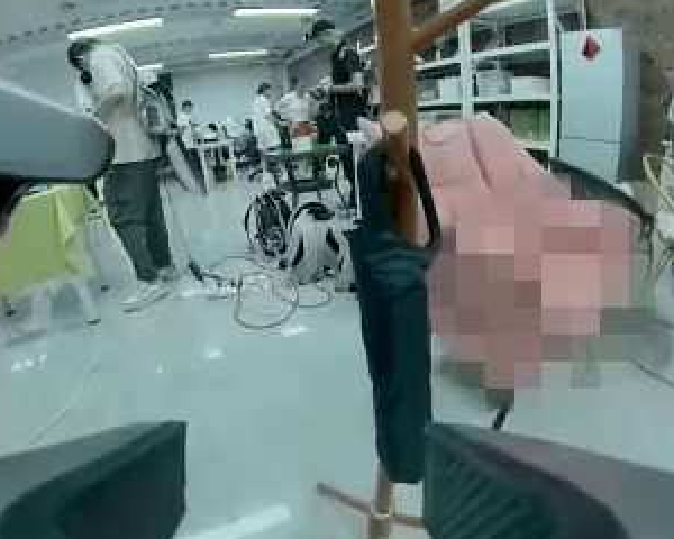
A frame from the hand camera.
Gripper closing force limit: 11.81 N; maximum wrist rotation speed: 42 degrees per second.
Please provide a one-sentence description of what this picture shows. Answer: A gripper's-eye view shows a dark folded item hanging by its strap from a wooden stand in a bright workroom, with several people, bags, cables and shelves behind it and a partly pixelated pink area to the right.
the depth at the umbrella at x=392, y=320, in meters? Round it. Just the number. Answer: 0.3
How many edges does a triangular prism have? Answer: A triangular prism has nine edges.
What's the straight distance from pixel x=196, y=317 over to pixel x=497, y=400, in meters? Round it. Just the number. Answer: 1.3
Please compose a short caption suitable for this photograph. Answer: A dark item hangs from a wooden stand in a busy workroom.
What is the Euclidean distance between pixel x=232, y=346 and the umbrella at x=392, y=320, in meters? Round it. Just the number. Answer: 1.2
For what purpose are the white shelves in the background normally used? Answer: Shelves are normally used to store and organise items.
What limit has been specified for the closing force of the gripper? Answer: 11.81 N
